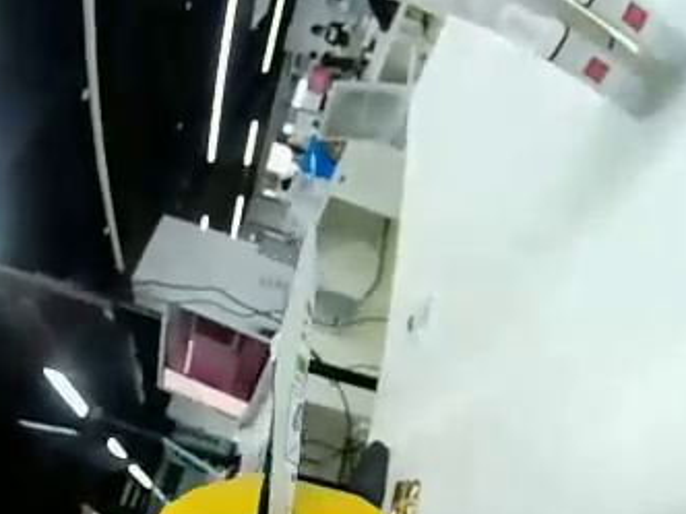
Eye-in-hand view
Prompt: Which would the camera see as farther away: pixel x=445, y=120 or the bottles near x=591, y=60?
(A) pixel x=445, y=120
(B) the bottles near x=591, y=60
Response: A

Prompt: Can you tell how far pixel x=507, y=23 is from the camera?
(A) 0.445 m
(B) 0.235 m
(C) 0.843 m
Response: B

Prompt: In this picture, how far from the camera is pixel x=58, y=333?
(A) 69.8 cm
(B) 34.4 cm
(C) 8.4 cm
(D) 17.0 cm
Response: A

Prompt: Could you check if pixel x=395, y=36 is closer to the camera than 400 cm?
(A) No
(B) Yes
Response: B

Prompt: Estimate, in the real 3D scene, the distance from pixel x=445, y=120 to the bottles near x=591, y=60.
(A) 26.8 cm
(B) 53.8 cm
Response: B

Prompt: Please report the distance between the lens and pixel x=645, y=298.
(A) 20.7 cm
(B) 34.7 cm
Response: A

